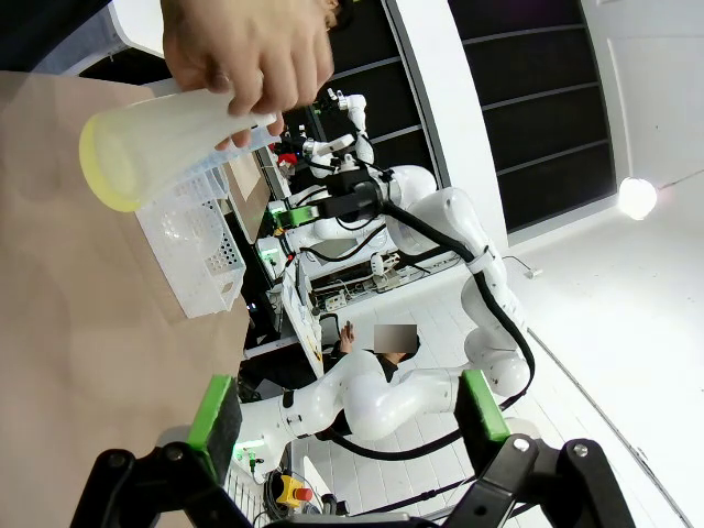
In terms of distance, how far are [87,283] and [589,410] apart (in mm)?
3274

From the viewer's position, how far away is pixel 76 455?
10.47 inches

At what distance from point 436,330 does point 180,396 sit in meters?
3.853

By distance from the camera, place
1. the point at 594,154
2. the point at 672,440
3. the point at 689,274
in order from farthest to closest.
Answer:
the point at 594,154 > the point at 689,274 > the point at 672,440

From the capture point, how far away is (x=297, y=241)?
196.5cm

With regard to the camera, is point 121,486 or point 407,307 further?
point 407,307

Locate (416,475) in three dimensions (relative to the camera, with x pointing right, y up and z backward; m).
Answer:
(0.512, -1.547, -2.733)

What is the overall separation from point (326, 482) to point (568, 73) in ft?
17.774

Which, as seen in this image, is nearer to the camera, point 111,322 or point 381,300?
point 111,322

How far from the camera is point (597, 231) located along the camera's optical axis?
462.9cm

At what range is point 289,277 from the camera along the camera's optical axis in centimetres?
223.5

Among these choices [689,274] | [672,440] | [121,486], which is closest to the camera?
[121,486]

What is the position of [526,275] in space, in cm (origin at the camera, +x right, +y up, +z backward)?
(211.2, -4.4, -443.8)

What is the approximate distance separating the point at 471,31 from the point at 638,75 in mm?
2213

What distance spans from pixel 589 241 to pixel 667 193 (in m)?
1.379

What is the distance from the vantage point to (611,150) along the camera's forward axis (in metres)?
4.746

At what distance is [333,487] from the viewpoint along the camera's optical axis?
2858 mm

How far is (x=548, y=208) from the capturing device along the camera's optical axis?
5.039 m

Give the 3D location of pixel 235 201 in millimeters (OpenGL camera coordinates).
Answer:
(-502, 311, -1708)

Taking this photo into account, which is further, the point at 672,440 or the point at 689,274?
the point at 689,274

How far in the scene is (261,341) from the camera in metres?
2.677

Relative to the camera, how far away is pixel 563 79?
13.886 ft

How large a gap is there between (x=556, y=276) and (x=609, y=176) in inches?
87.52
